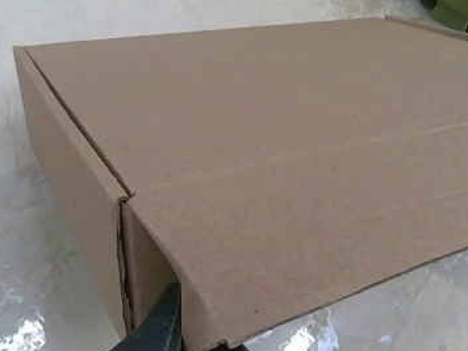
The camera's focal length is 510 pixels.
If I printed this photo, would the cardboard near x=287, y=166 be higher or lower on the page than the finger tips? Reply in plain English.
The cardboard near x=287, y=166 is higher in the photo.
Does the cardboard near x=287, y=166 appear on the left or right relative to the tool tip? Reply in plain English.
Relative to the end effector, the cardboard near x=287, y=166 falls on the right.
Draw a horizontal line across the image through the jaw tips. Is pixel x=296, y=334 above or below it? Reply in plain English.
Pixel x=296, y=334 appears below the jaw tips in the image.
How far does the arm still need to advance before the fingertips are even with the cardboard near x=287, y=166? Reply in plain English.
The axial distance from the jaws to the cardboard near x=287, y=166 is 41 millimeters.
